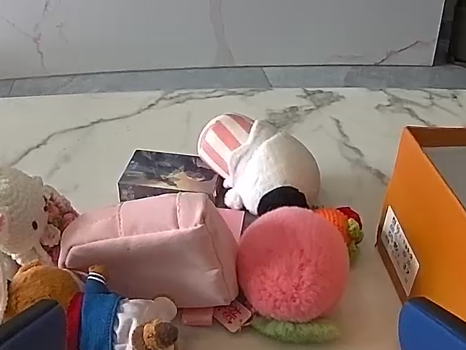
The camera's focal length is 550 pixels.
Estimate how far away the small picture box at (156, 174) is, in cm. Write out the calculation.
True span ≈ 8.6 cm
Edges: (120, 176), (215, 173)
Span in pixels = √((215 - 120)² + (176 - 173)²) = 95 px
Distance from the camera = focal length × true span / span in pixels = 550 × 8.6 / 95 = 49.8 cm
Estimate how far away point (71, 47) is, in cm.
161.8
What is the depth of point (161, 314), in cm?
33.1
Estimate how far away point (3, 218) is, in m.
0.33
